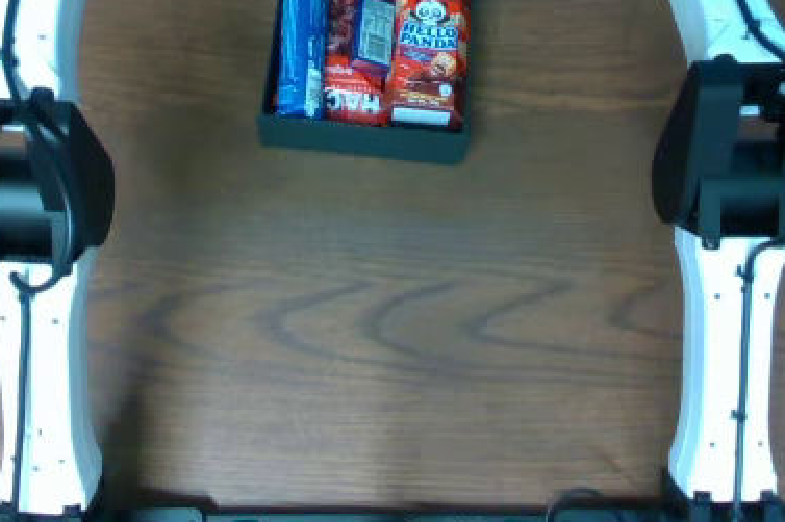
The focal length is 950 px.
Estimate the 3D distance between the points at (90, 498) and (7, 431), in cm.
8.3
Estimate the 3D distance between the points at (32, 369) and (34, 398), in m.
0.02
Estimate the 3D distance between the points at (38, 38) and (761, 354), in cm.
52.5
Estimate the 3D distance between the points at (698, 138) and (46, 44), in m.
0.41
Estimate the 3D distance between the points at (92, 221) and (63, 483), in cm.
19.8
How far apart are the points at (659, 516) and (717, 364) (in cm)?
13.0
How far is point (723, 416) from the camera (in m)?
0.67
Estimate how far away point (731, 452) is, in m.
0.67
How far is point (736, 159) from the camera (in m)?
0.65
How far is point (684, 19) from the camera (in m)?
0.70
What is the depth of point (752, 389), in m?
0.67
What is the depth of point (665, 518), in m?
0.70
